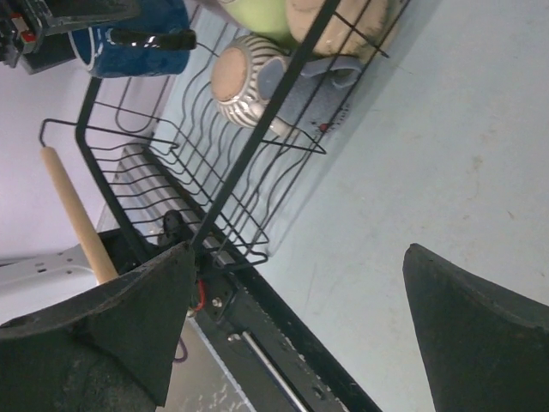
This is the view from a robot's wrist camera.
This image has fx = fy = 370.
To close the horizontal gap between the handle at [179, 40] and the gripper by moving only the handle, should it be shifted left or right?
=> right
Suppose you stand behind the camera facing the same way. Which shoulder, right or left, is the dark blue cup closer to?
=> left
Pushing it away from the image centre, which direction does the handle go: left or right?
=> left
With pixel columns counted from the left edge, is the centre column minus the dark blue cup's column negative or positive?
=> positive
